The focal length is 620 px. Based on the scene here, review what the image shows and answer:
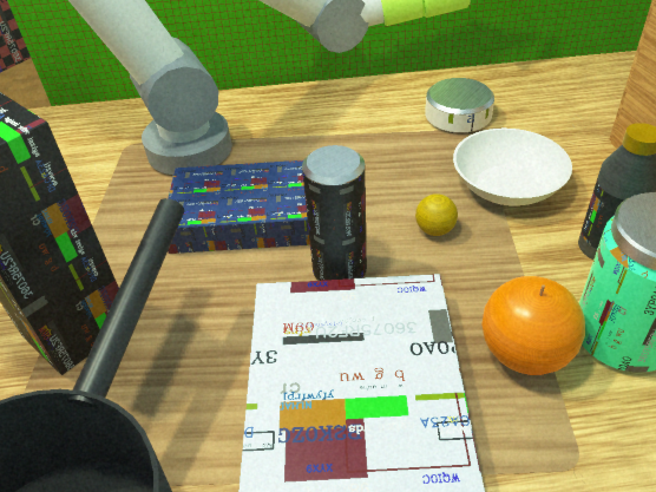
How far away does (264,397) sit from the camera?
47.9 cm

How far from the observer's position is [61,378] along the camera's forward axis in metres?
0.539

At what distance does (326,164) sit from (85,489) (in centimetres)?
30.8

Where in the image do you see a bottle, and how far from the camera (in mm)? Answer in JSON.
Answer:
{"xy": [622, 181], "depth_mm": 536}

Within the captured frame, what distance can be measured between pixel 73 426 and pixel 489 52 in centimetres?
89.7

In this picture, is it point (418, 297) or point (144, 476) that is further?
point (418, 297)

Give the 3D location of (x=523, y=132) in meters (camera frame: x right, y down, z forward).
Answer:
(0.224, -0.130, 0.704)

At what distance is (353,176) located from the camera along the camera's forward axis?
19.92 inches

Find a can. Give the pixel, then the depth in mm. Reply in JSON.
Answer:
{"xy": [459, 105], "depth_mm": 751}

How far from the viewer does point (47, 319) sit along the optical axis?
19.77 inches

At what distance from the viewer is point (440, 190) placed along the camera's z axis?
692 millimetres

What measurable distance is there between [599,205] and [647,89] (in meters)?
0.186

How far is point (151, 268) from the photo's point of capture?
474mm

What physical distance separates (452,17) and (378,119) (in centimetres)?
32.8

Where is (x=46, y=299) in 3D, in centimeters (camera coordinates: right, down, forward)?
(-22.0, 4.2, 49.2)

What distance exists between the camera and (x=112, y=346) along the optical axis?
43.6 cm

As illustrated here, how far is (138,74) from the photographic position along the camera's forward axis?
0.659 metres

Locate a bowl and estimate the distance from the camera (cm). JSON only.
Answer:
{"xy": [512, 165], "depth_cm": 71.0}

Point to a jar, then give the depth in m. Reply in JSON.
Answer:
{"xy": [649, 280], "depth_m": 0.435}

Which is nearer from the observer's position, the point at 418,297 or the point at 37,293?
the point at 37,293
